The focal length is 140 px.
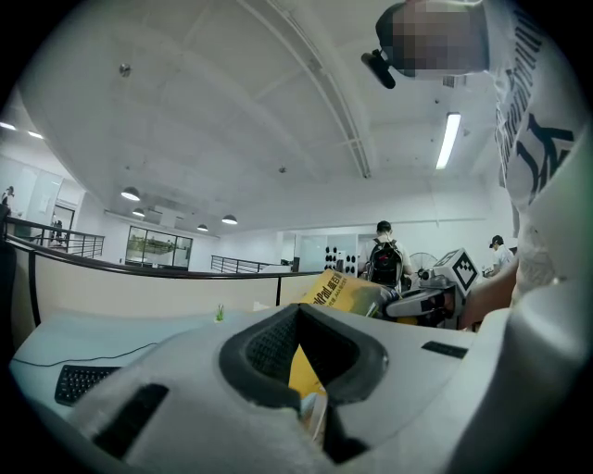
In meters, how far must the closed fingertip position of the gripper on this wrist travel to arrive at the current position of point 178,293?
0.928

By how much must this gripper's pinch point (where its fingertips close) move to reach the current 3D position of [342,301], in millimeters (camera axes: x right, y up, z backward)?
(70, -57, -101)

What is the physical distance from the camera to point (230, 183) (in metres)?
4.238

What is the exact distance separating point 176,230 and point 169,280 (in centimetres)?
637.7

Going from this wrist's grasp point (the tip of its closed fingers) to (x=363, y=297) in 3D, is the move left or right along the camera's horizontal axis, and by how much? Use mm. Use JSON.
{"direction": "right", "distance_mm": 108}

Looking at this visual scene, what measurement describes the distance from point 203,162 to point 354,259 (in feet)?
19.167

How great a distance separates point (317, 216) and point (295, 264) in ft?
5.216

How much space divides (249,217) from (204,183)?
2.140 meters

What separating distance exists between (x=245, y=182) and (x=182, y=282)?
165.38 inches

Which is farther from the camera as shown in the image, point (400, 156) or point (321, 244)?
point (321, 244)

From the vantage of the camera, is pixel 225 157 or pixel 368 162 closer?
pixel 368 162

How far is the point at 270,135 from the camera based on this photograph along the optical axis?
2529 millimetres

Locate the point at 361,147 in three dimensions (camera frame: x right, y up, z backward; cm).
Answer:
(132.7, 174.6, -235.6)

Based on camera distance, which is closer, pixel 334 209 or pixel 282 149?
pixel 282 149

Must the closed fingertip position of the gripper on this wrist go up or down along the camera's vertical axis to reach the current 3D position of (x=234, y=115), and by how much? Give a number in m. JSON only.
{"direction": "up", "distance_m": 2.285}

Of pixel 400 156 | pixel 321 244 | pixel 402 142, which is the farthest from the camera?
pixel 321 244

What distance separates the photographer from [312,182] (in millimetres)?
4158

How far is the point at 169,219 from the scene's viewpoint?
4642mm

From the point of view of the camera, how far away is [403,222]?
104.90 inches

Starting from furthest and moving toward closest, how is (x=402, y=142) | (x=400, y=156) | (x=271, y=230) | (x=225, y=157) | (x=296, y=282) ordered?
(x=271, y=230)
(x=225, y=157)
(x=400, y=156)
(x=402, y=142)
(x=296, y=282)

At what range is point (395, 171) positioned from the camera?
113.03 inches

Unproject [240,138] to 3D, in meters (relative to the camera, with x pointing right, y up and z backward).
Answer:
(-1.193, 2.107, -2.559)

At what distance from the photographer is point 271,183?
171.04 inches

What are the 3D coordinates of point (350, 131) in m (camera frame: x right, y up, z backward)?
(1.036, 1.932, -2.152)

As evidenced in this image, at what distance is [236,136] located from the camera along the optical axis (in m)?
2.501

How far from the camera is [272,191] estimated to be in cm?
480.1

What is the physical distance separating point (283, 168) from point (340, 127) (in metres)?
1.297
